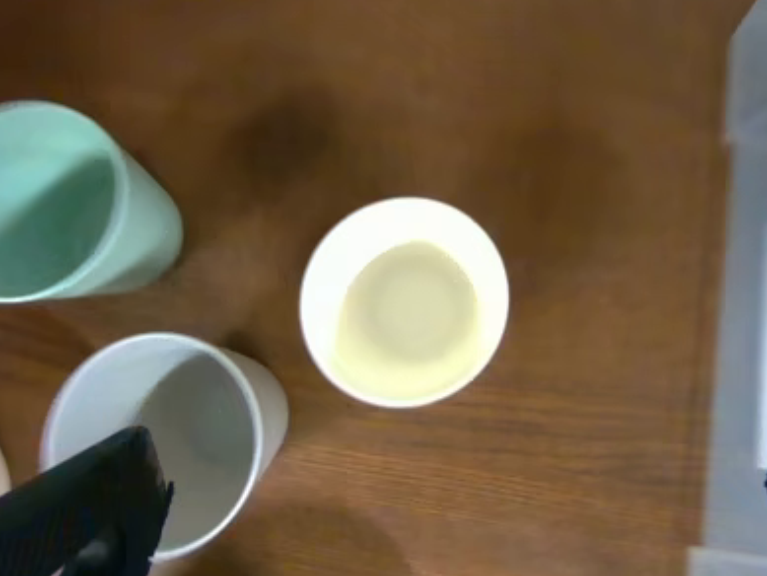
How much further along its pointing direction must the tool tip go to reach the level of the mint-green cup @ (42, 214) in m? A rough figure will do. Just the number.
0.20
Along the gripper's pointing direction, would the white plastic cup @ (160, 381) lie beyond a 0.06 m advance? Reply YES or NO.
YES.
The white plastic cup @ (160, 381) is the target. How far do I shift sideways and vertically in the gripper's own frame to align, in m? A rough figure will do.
left by 0.14 / down by 0.11
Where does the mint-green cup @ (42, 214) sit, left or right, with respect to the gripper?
left
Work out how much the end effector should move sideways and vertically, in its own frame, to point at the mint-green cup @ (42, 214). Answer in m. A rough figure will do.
left by 0.20 / down by 0.05
